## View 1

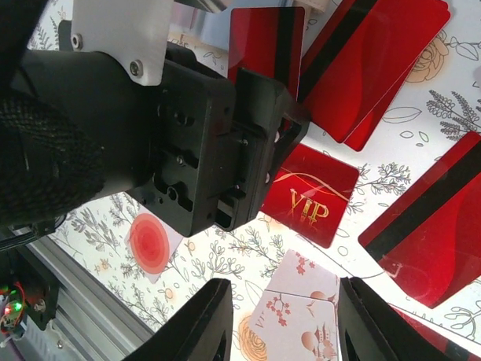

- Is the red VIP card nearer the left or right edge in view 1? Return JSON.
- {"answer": "right"}
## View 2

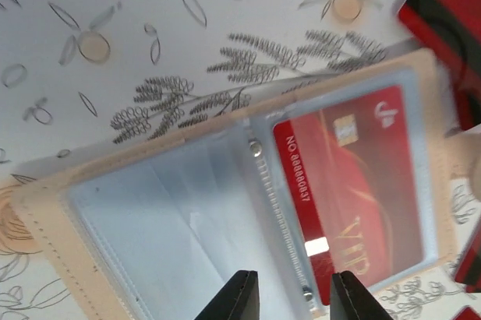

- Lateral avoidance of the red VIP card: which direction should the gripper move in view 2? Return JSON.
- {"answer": "left"}
